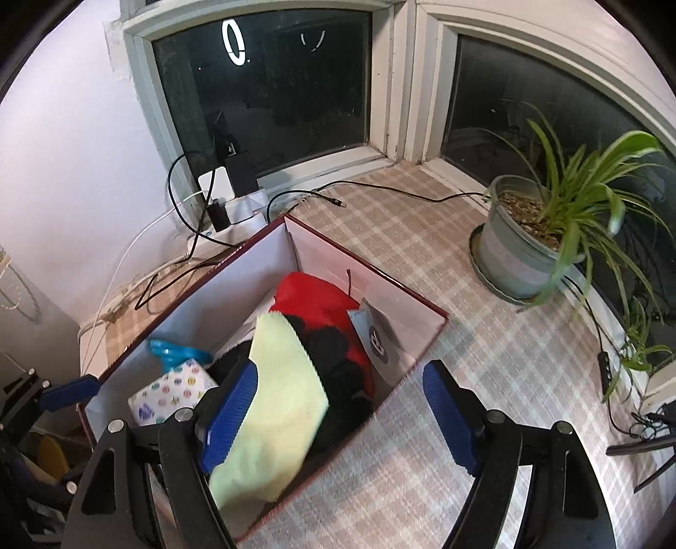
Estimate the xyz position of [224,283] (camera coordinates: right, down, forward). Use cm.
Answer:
(-11.4, -1.0, 24.1)

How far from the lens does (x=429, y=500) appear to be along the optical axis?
18.8 cm

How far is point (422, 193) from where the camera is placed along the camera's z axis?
1.443 ft

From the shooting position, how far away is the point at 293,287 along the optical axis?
0.250 metres

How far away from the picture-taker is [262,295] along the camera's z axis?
0.302 meters

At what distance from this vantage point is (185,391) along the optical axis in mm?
160

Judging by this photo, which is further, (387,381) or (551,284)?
(387,381)

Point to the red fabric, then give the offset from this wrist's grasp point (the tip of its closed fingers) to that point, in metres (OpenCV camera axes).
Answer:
(315, 300), offset (-0.022, -0.030, 0.098)

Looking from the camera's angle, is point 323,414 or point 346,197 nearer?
point 323,414

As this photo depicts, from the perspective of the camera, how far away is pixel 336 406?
169mm

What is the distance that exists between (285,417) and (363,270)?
13.6cm

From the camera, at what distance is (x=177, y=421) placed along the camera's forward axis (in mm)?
66

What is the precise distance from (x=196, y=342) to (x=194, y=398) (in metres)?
0.110

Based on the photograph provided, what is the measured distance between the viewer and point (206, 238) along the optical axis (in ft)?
1.102

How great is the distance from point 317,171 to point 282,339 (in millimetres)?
380

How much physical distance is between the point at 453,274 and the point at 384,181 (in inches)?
9.20

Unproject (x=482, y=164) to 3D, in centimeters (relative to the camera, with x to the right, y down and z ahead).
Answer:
(27.3, -24.6, 40.0)

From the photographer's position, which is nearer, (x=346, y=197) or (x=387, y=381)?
(x=387, y=381)

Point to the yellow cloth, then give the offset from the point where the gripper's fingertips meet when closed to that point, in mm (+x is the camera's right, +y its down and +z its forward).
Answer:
[275,406], offset (-45, 40, 33)
